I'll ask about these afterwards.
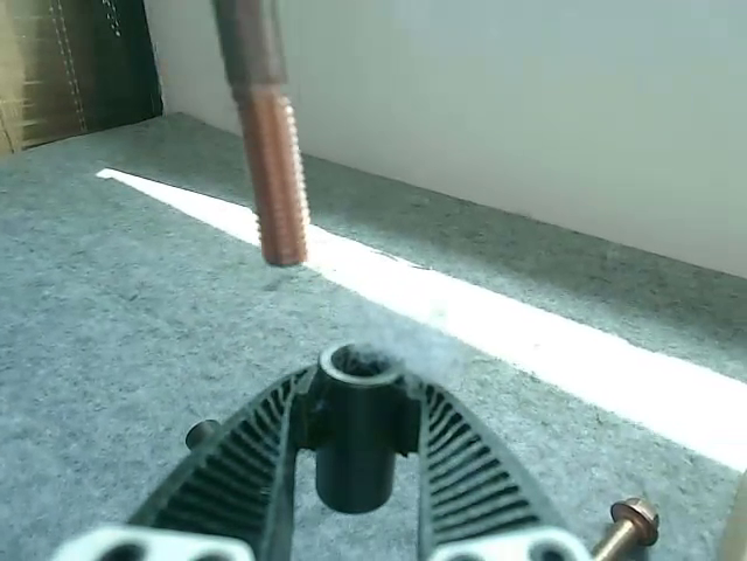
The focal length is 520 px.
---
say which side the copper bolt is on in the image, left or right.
right
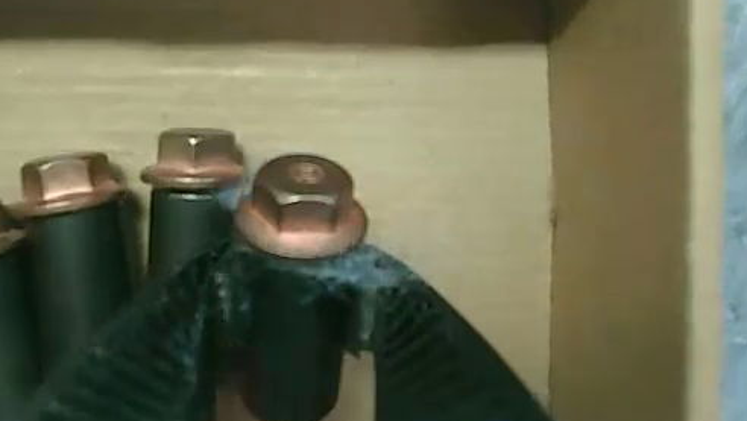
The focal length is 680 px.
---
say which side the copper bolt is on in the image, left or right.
left
